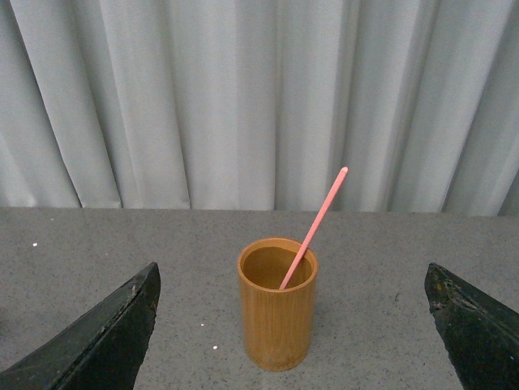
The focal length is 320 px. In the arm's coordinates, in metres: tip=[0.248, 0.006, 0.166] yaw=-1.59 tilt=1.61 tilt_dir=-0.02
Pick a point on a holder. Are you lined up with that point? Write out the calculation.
Holder: pixel (277, 312)
Spot straight below the gripper: below the picture
Offset right in the picture ≈ 0.003 m
Offset up in the picture ≈ 0.147 m
Picture right, in the arm's axes = (cos(yaw), sin(yaw)) = (cos(-1.59), sin(-1.59)) = (-0.019, -1.000)
Picture up, in the arm's axes = (-sin(yaw), cos(yaw)) = (1.000, -0.019)
Move = offset right × picture right + offset up × picture up = 0.003 × (-0.019, -1.000) + 0.147 × (1.000, -0.019) = (0.147, -0.006) m
New position = tip + move = (0.248, 0.006) + (0.147, -0.006) = (0.395, 0.000) m
Length of the move = √(0.147² + (-0.006)²) = 0.147 m
Lined up (within 0.02 m)? 0.147 ≥ 0.02, so no
